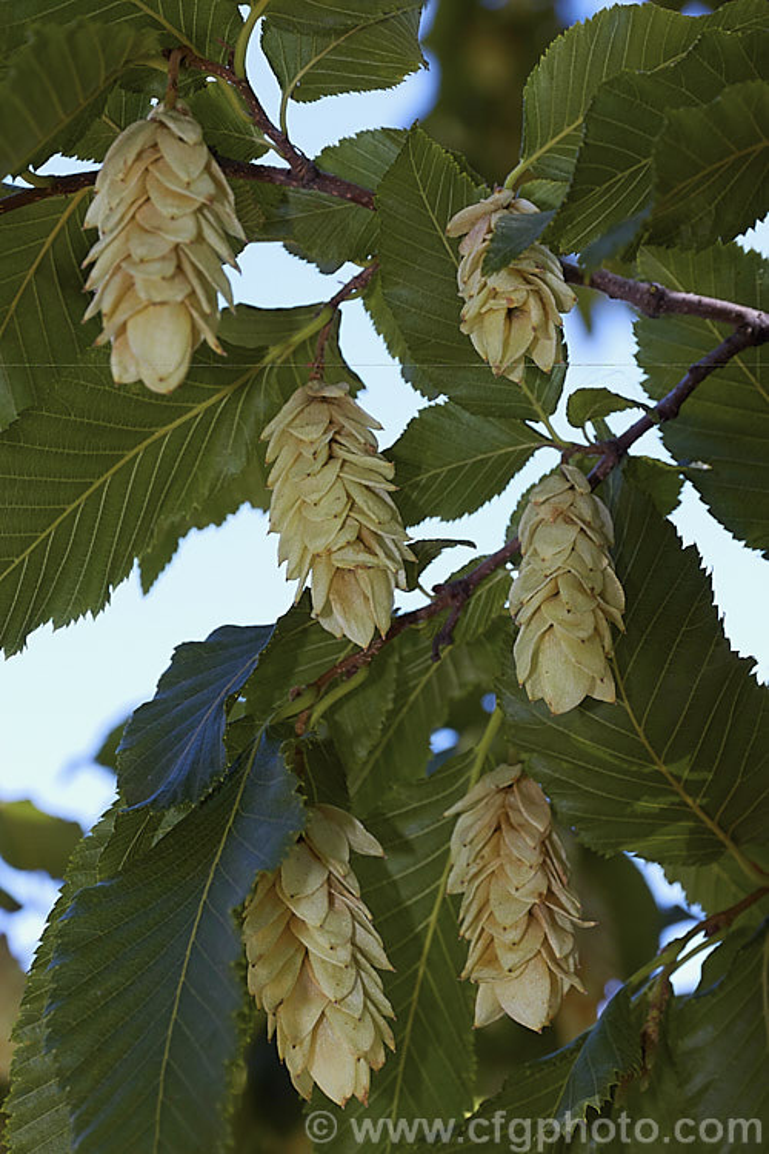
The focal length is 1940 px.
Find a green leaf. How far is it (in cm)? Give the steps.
Position in the image: (436, 286)
Edges: (408, 136), (491, 416)
Span in pixels = sqrt((491 - 408)^2 + (416 - 136)^2) = 292 px
True span ≈ 4.8 cm
Distance from the camera = focal length * true span / span in pixels = 1940 * 4.8 / 292 = 31.9 cm
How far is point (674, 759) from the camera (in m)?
0.325
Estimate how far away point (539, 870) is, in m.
0.306
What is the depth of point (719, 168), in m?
0.261
